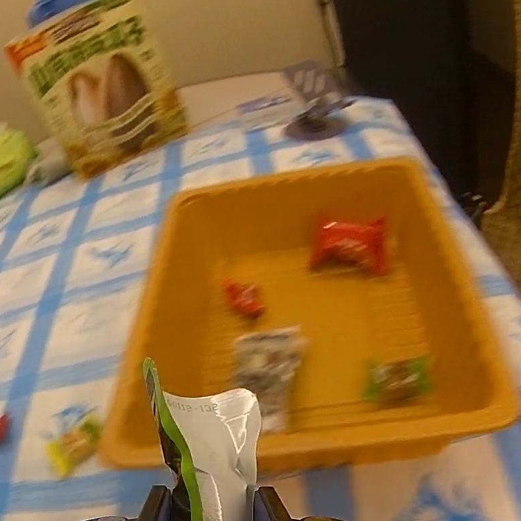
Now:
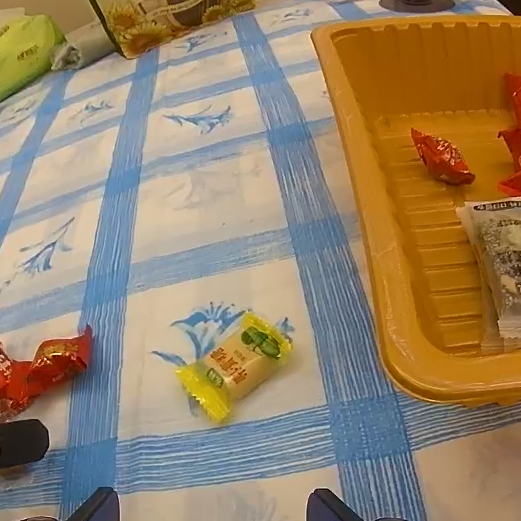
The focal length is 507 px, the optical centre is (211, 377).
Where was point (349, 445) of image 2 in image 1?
[127, 494]
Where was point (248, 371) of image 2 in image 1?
[80, 447]
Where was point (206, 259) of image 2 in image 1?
[81, 372]
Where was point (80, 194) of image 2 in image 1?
[22, 311]
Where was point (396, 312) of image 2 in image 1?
[112, 422]
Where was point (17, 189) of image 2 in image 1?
out of view
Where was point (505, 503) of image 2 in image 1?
out of view
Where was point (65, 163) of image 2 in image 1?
[17, 282]
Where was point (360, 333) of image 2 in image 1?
hidden
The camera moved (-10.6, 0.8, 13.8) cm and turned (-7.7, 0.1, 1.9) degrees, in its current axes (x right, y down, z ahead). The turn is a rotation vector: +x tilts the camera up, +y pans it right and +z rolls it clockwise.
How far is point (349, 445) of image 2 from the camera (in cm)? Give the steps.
Match in image 1: (127, 494)
Lens distortion: too large to triangulate
Depth by eye ≈ 18.7 cm
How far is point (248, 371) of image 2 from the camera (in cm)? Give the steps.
Match in image 1: (80, 447)
Lens distortion: small
Corrected for the turn = (80, 447) rotated by (7.7, -0.1, -1.9) degrees = (82, 383)
Parallax in x = 82 − 248 = -166 px
Pixels from centre = 82 − 211 = -129 px
Depth = (focal length × move right − pixels from centre × move ahead) / parallax = (507 × (-10.6) − (-129) × 13.8) / (-166) = (-5374.2 − (-1780.2)) / (-166) = -3594 / (-166) = 21.7 cm
